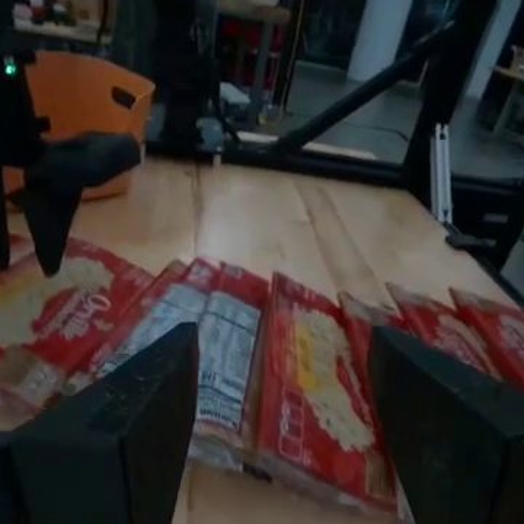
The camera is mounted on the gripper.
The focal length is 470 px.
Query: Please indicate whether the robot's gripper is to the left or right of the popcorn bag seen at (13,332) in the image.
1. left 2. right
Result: 2. right
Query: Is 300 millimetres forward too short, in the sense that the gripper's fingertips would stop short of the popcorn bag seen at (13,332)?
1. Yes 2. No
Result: 2. No
